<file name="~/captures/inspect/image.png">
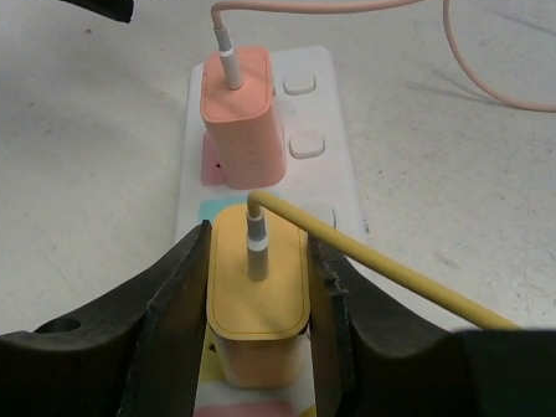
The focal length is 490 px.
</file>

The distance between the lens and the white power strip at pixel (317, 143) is 9.1 inches.
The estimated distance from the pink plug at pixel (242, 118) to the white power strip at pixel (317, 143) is 2.2 inches.
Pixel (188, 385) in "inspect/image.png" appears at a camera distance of 4.5 inches.
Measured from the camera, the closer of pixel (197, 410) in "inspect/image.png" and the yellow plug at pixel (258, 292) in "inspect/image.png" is the yellow plug at pixel (258, 292) in "inspect/image.png".
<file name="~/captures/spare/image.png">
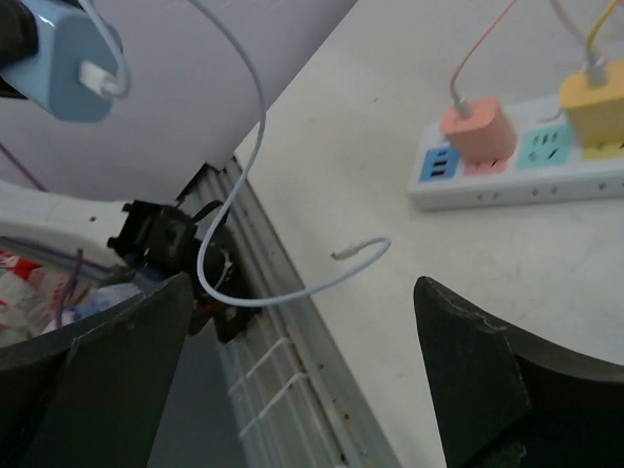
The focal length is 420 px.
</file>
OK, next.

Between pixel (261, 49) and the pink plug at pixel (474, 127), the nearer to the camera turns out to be the pink plug at pixel (474, 127).
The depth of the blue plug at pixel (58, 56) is 6.3 inches.
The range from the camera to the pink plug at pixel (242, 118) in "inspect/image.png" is 7.4 inches.
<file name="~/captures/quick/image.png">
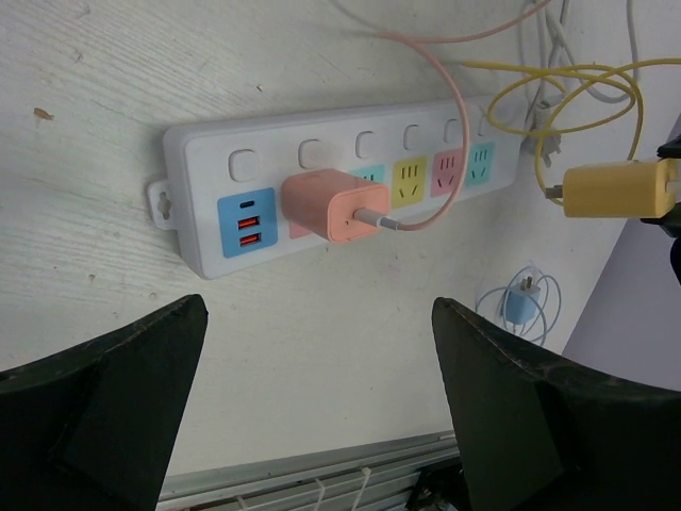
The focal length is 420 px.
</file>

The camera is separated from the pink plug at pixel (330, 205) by 8.0 inches.
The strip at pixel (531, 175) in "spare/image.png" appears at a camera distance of 11.4 inches.
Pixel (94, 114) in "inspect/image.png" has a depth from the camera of 11.4 inches.
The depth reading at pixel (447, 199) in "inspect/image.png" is 8.8 inches.
